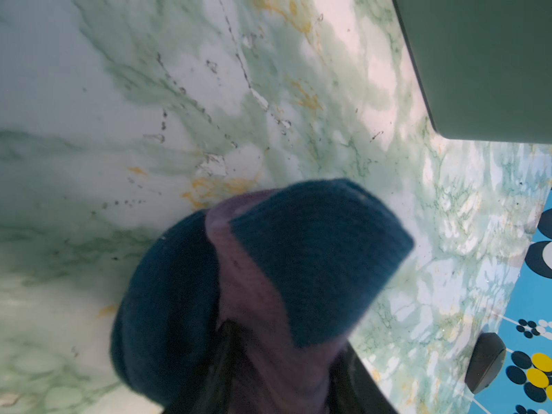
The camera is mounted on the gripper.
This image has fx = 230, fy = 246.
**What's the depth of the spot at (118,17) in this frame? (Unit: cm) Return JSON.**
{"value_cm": 7.4}

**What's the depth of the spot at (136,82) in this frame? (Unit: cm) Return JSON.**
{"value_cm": 8.0}

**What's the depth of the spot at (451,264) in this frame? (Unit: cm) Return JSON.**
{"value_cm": 26.3}

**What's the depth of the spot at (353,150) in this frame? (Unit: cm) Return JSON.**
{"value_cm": 14.4}

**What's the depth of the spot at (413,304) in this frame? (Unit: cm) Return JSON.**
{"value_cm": 22.9}

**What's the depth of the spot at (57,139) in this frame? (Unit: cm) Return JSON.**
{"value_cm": 7.2}

